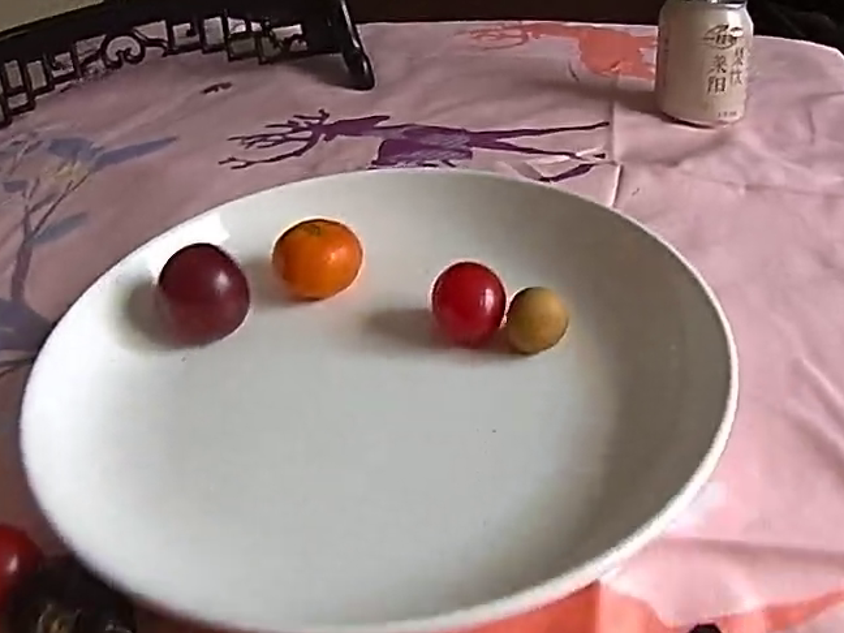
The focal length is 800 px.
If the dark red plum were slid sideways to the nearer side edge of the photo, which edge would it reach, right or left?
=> Left.
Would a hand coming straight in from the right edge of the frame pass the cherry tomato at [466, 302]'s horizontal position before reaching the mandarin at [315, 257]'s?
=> Yes.
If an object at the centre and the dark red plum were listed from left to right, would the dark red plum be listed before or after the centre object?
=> Before.
